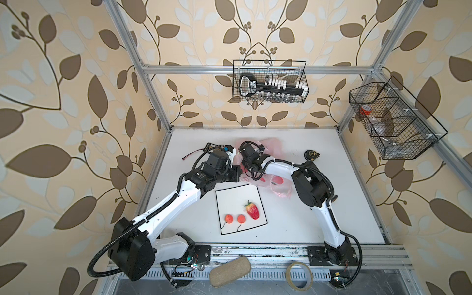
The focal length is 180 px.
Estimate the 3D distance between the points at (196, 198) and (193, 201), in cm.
1.1
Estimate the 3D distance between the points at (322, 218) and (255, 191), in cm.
37.7
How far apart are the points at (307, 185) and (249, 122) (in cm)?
74.1
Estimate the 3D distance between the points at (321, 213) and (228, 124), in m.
0.83
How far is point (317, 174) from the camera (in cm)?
60.2
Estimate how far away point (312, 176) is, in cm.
63.0
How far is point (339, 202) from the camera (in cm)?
88.7
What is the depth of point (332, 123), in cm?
124.2
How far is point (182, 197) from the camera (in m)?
0.50
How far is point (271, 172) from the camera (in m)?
0.72
